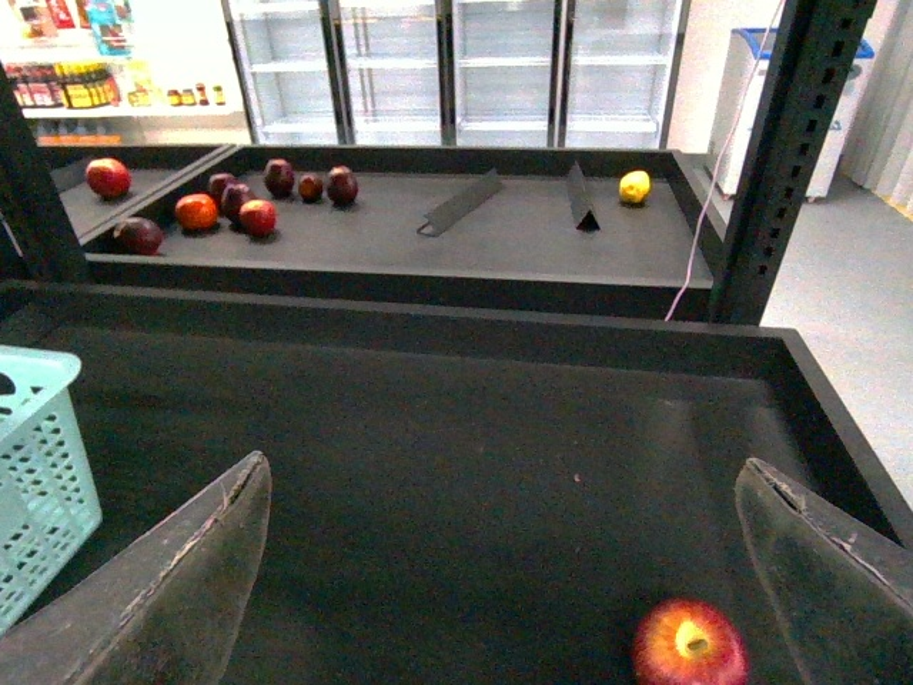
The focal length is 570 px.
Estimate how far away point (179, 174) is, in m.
1.42
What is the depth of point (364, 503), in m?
0.62
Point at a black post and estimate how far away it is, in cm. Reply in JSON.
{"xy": [771, 159], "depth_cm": 68.1}
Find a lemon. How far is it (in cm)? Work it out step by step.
Position in the image: (636, 184)
Opposite edges: (634, 170), (634, 206)
Apparent size = 206 - 170 = 36 px
Real size ≈ 8.5 cm
Distance from the camera = focal length · real size / apparent size = 570 · 8.5 / 36 = 134.6 cm
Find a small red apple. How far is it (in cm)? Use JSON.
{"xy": [688, 645], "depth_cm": 41.1}
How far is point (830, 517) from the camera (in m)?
0.08
